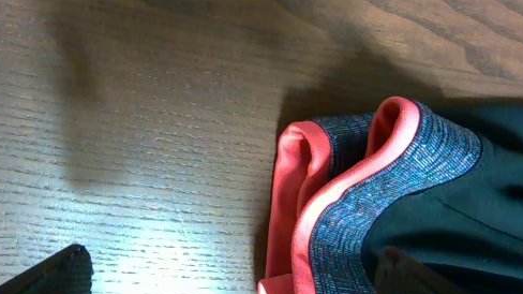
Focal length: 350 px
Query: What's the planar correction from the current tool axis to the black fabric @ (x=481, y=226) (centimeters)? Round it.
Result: 14 cm right, 6 cm down.
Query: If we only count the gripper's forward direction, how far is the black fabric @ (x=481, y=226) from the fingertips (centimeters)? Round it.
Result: 8 cm.
